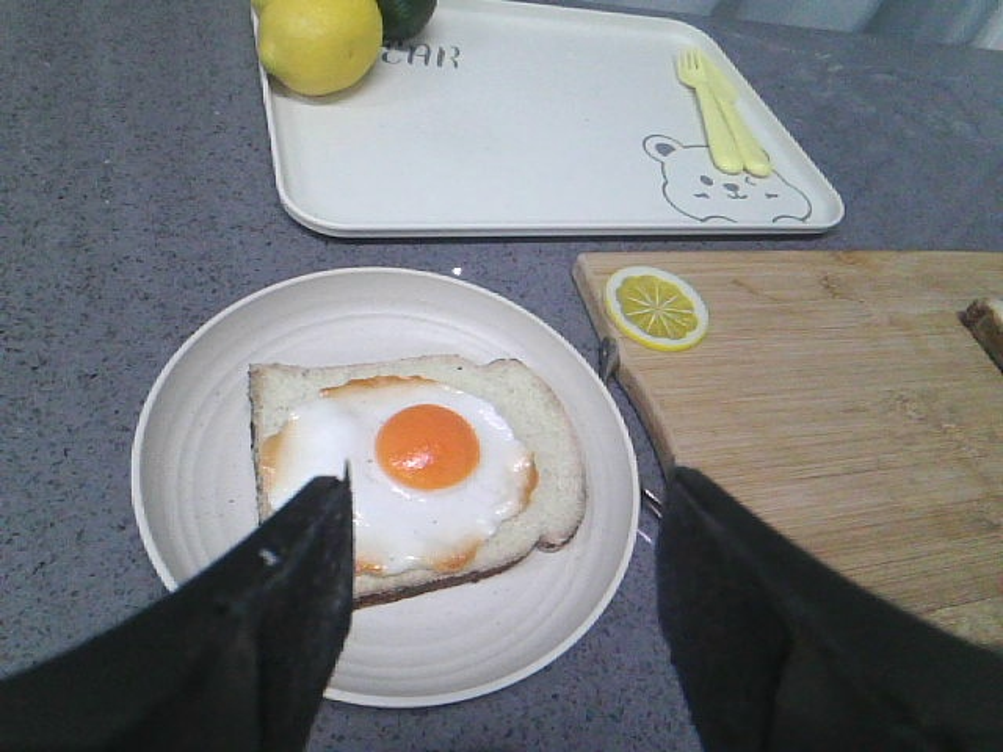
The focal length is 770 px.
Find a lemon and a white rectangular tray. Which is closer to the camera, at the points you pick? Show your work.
Lemon: at (652, 306), depth: about 40.9 cm
White rectangular tray: at (524, 118), depth: about 53.3 cm
Depths: 40.9 < 53.3
Closer: lemon
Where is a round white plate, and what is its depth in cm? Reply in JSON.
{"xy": [458, 643], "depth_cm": 28.3}
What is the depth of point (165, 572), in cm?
25.2
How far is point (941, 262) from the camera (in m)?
0.509
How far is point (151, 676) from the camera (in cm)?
6.7
